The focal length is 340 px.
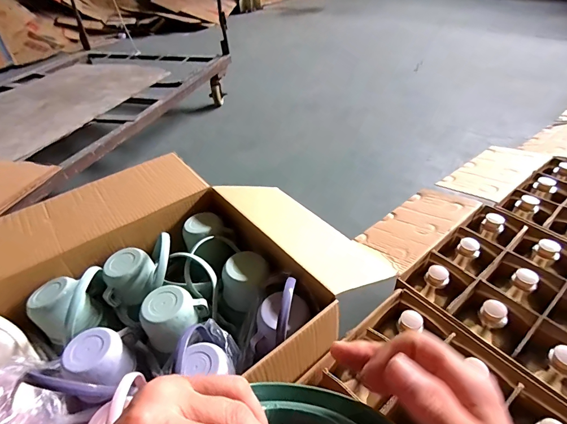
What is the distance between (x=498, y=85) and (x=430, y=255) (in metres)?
1.954

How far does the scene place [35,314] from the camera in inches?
25.15

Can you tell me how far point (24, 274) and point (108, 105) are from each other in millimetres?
1313

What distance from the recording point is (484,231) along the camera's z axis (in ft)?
2.692

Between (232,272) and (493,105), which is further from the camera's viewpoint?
(493,105)

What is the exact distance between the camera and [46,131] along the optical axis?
4.803ft

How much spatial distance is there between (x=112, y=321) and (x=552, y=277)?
893mm

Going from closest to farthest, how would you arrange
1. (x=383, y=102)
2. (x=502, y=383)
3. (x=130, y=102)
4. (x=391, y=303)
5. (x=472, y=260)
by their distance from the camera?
(x=502, y=383), (x=391, y=303), (x=472, y=260), (x=130, y=102), (x=383, y=102)

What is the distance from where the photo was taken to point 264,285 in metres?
0.654

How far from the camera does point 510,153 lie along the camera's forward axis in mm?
1051

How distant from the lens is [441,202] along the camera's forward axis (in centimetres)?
91.0

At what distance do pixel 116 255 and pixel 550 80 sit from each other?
2514mm

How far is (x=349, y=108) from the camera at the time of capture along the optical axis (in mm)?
2482

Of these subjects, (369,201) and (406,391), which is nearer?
(406,391)

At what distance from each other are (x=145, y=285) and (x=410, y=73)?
254.2 centimetres

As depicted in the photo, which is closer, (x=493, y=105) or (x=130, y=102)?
(x=130, y=102)

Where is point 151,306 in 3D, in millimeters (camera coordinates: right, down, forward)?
(-234, 168, 607)

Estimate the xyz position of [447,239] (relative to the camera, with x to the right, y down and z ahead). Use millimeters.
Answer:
(395, 67, 821)

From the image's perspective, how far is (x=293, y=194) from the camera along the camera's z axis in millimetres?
1558

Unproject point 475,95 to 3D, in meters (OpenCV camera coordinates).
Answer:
(1.197, -0.731, 2.131)

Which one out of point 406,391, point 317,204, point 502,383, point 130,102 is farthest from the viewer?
point 130,102

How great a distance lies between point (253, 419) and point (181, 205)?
0.665 metres

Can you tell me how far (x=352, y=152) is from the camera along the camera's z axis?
1.646m
